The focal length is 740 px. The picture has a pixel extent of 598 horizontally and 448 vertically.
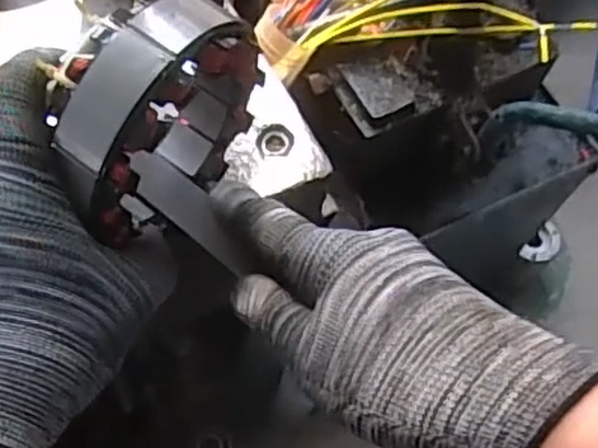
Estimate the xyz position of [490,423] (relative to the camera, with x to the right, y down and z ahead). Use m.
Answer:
(0.064, 0.069, 0.261)

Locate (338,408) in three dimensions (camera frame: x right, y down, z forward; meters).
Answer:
(0.015, 0.071, 0.284)

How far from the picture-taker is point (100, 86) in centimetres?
28.4

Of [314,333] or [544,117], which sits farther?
[544,117]

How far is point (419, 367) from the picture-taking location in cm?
27.2

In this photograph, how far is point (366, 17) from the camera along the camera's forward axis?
1.756 feet

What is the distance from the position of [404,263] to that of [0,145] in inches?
6.46

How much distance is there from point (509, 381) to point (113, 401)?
53.5 cm

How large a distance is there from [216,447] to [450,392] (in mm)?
522

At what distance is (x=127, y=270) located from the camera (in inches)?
12.07

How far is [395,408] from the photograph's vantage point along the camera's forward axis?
272mm

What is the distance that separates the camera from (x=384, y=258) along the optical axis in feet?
0.98

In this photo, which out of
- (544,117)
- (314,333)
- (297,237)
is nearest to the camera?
(314,333)

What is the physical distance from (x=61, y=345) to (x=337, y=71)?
0.34 m

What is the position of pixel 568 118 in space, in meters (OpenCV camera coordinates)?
(0.147, -0.056, 0.461)

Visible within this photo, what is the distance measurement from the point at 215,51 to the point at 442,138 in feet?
0.97

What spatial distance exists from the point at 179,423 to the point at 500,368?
20.75 inches

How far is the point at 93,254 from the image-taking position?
0.968 ft

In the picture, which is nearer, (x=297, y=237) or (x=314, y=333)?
(x=314, y=333)

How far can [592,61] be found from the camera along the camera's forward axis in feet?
3.43

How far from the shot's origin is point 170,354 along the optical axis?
737 millimetres

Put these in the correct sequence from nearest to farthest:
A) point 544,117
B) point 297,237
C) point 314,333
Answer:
point 314,333 < point 297,237 < point 544,117
